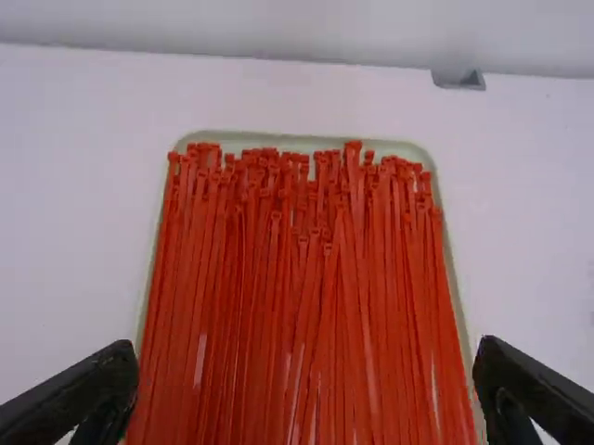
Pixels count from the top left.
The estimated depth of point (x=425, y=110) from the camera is 418 millimetres.
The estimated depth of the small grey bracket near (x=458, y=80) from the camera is 458 millimetres.
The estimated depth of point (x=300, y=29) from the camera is 419 millimetres.
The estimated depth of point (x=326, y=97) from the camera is 412 millimetres.
